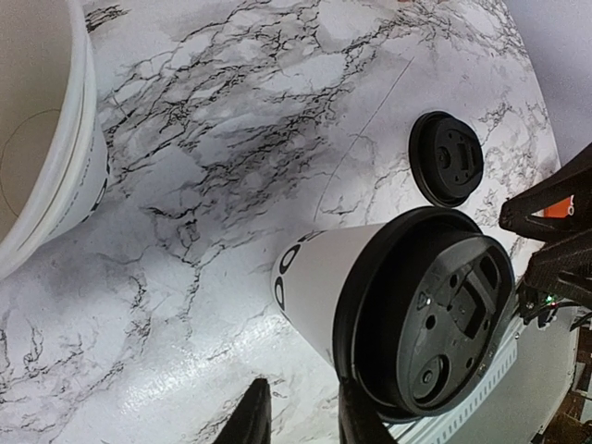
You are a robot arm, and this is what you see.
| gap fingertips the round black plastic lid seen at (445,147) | 22.6 cm. |
